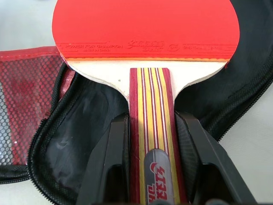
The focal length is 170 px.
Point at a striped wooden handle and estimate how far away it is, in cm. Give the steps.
Location: (152, 128)
Endpoints: (131, 136), (176, 135)
Size in pixels = √((176 − 131)² + (136 − 135)²) = 45 px
Real size ≈ 2.2 cm
Depth = focal length × real size ÷ size in pixels = 170 × 2.2 ÷ 45 = 8.3 cm
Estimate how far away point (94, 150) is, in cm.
6.4
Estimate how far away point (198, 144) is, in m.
0.063
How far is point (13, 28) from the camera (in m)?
0.208
